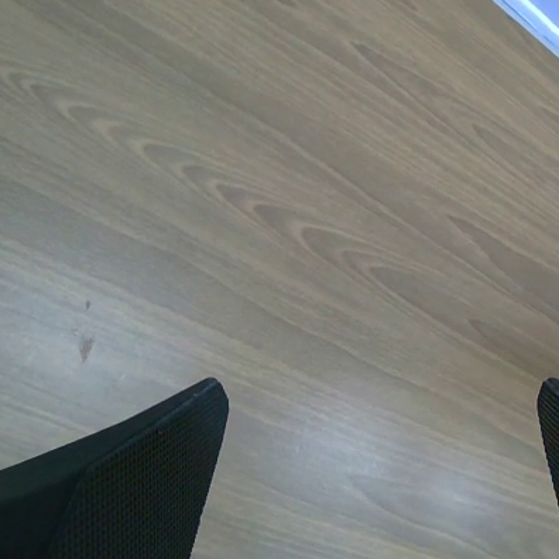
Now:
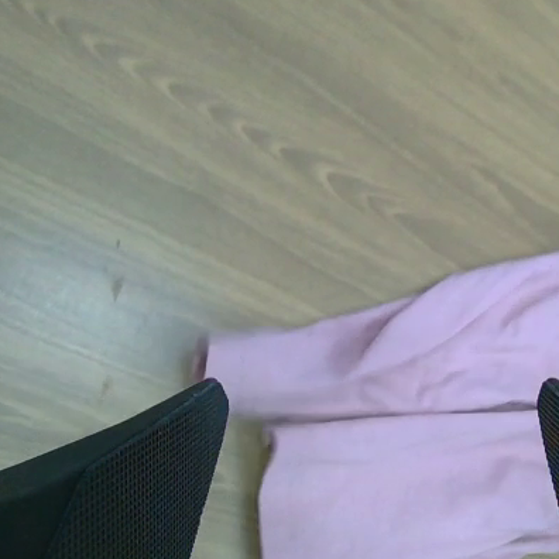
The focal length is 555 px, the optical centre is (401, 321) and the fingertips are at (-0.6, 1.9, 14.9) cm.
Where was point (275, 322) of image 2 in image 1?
[247, 380]
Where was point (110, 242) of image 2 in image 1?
[80, 304]
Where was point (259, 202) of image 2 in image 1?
[232, 260]
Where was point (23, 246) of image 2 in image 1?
out of view
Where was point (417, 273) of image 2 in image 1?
[391, 325]
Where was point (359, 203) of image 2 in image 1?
[334, 258]
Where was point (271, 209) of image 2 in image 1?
[245, 266]
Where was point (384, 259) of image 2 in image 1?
[359, 313]
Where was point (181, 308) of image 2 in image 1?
[151, 369]
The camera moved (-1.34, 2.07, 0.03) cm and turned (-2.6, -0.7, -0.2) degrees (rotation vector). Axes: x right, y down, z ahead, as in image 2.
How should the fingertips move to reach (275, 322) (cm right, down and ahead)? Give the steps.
Match in image 1: (247, 380)
Lens distortion: small
Corrected for the turn = (247, 380) rotated by (2.6, 0.7, 0.2) degrees = (255, 354)
Shift in y = 354 - 322 = 32 px
Pixels from centre = 354 - 321 = 33 px
Depth = (focal length * move down - pixels from centre * move ahead) / shift = (555 * 2.07 - 33 * 0.03) / 32 = (1148.85 - 0.99) / 32 = 1147.86 / 32 = 35.9 cm
Right of the camera = (x - centre x) * depth / focal length = (275 - 401) * 35.9 / 555 = -8.2 cm
Down from the camera = (y - centre y) * depth / focal length = (322 - 321) * 35.9 / 555 = 0.1 cm
From the fingertips = (right, down, depth) - fingertips = (-8.2, 0.1, 35.9) - (-0.6, 1.9, 14.9) = (-7.6, -1.8, 21.0) cm
If I closed now, would that point be between the fingertips? no
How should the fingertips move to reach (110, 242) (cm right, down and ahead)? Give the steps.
Match in image 1: (80, 304)
Lens distortion: small
Corrected for the turn = (80, 304) rotated by (2.6, 0.7, 0.2) degrees = (88, 278)
Shift in y = 278 - 242 = 36 px
Pixels from centre = 278 - 321 = -43 px
Depth = (focal length * move down - pixels from centre * move ahead) / shift = (555 * 2.07 - (-43) * 0.03) / 36 = (1148.85 - (-1.29)) / 36 = 1150.14 / 36 = 31.9 cm
Right of the camera ≈ -16.9 cm
Down from the camera ≈ -4.6 cm
From the fingertips = (right, down, depth) - fingertips = (-16.9, -4.6, 31.9) - (-0.6, 1.9, 14.9) = (-16.3, -6.5, 17.0) cm
If I closed now, would that point be between the fingertips? no
